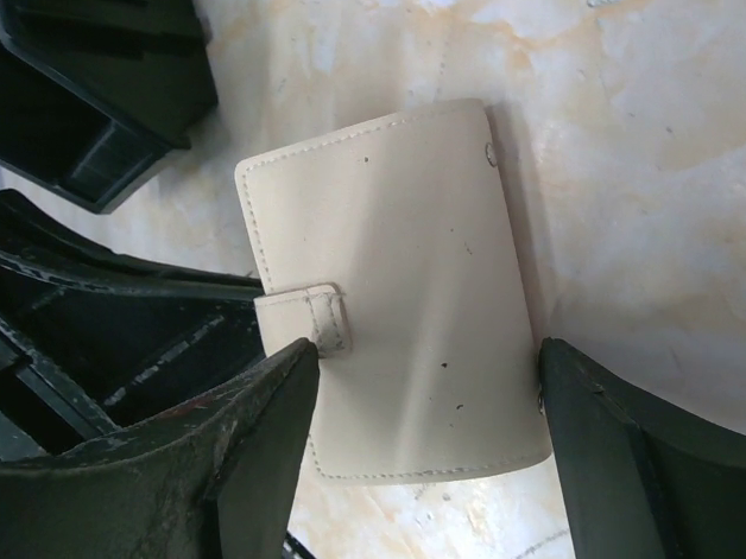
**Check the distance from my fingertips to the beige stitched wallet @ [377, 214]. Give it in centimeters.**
4.2 centimeters

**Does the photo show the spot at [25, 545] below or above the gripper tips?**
below

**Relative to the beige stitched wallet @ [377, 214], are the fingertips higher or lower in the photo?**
lower

